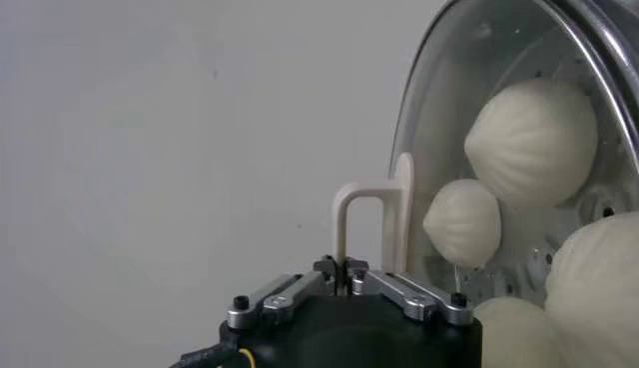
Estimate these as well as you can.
Input: Tell me how far into the scene the lid handle at (372, 222) sits, measured from the camera. [metres] Just the number.
Output: 0.517
Input: Tell me how far into the scene the spot at (226, 103) sits, measured from the camera. [metres] Just the number.
Output: 0.460
Input: Tell me how far into the scene the spot at (135, 80) sits, measured from the camera. [metres] Just the number.
Output: 0.448
